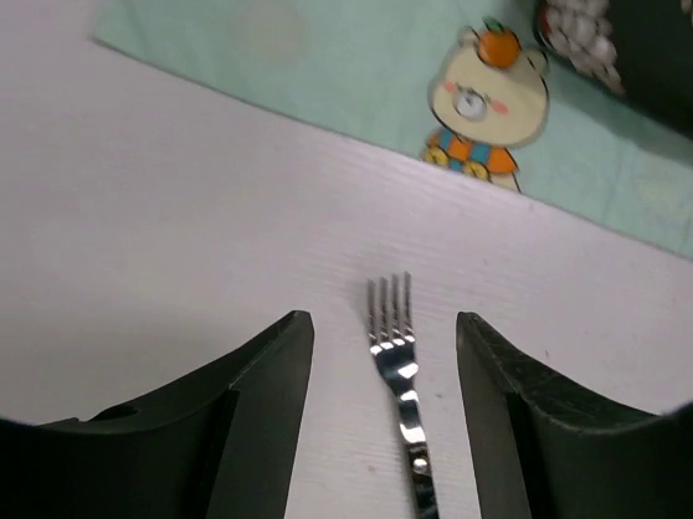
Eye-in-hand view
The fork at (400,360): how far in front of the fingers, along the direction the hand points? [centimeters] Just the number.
4.9
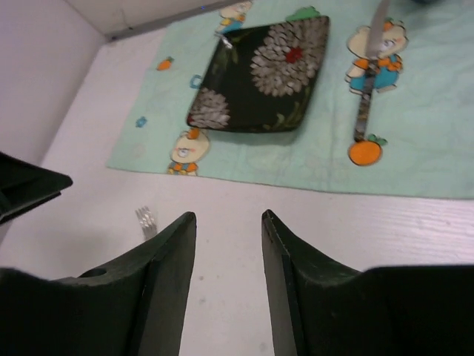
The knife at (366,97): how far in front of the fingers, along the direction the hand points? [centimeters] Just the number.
21.7
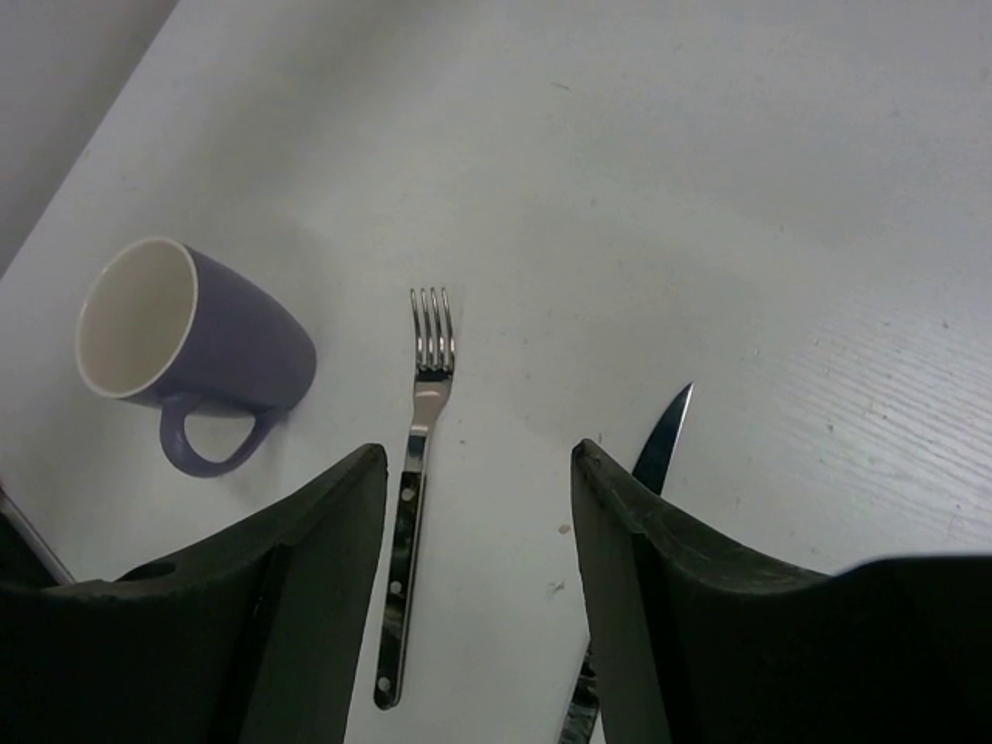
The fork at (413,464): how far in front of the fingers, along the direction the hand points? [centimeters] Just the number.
9.2
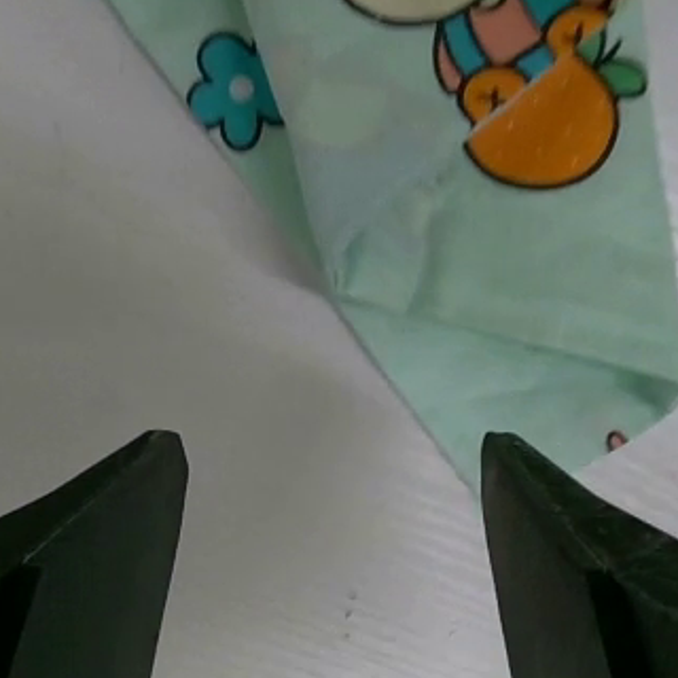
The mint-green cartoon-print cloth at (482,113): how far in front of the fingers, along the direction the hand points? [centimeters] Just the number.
7.0
